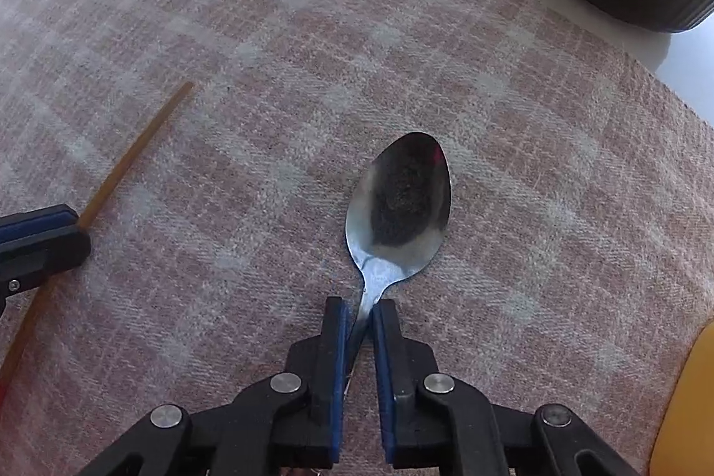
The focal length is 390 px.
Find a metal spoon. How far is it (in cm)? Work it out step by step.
Position in the image: (399, 204)
Endpoints: (347, 245), (428, 264)
Size in pixels = √((428 − 347)² + (264 − 245)²) = 83 px
Physical size ≈ 2.8 cm
Depth = focal length × physical size / size in pixels = 390 × 2.8 / 83 = 13.2 cm
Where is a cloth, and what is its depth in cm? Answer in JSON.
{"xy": [607, 223], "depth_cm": 13.3}
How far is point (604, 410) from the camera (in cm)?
11.3
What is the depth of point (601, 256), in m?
0.130
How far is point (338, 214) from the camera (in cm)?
13.6
